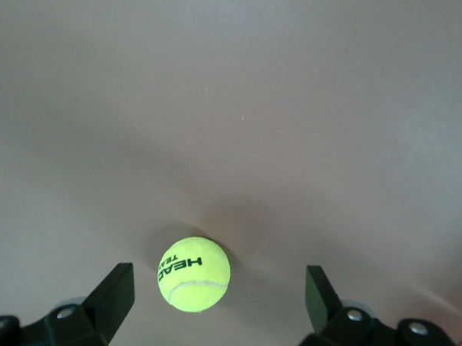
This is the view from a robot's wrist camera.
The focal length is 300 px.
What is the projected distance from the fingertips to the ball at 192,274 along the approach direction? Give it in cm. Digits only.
7.6
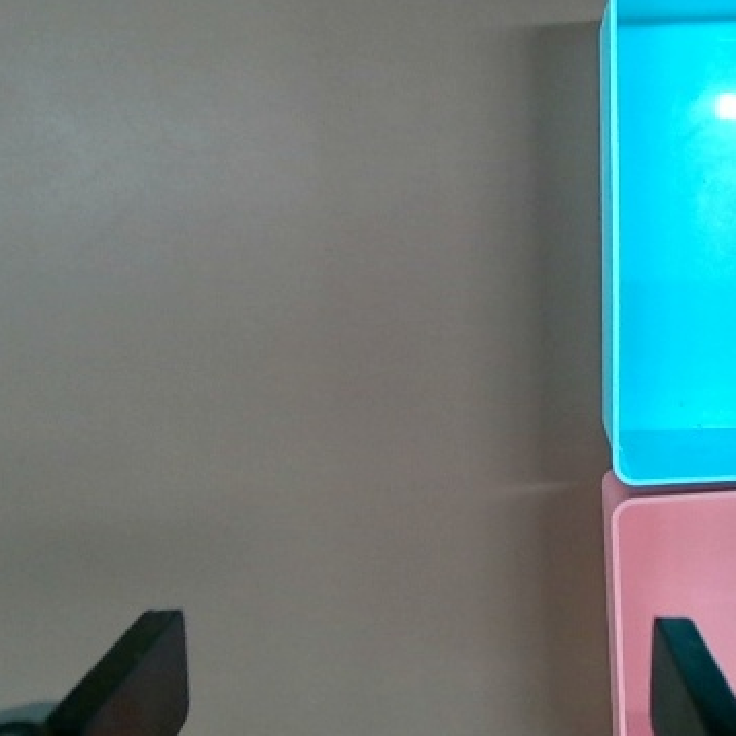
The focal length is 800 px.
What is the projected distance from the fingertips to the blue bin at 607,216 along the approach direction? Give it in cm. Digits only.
36.4
